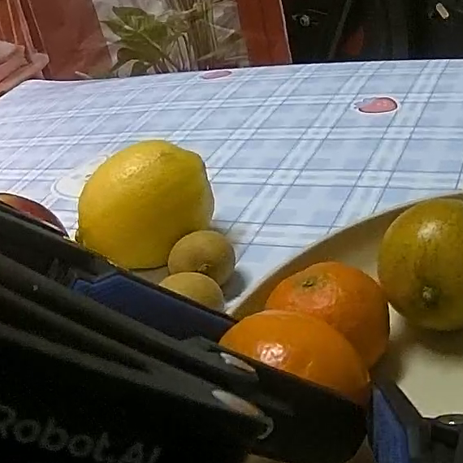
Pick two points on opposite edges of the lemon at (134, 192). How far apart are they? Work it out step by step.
Real size: about 4.7 cm
Edge pixels: (105, 160), (177, 241)
Size in pixels = sqrt((177 - 105)^2 + (241 - 160)^2) = 108 px
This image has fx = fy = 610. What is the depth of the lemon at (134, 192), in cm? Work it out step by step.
Distance from the camera = focal length * real size / size in pixels = 610 * 4.7 / 108 = 26.5 cm
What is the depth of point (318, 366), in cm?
14.3
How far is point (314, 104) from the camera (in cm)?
39.2
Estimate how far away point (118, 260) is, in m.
0.255
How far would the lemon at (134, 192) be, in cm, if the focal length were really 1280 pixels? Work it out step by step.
Distance from the camera = focal length * real size / size in pixels = 1280 * 4.7 / 108 = 55.7 cm
